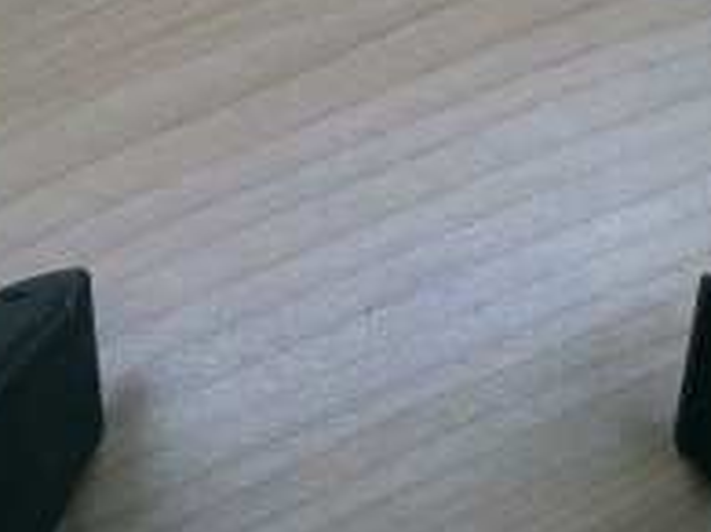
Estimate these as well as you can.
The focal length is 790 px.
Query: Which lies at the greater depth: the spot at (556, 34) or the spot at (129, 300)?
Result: the spot at (556, 34)
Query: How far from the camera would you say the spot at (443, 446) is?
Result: about 10.8 cm
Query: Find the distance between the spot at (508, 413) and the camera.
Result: about 11.0 cm
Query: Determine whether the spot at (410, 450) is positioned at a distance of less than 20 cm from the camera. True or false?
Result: true
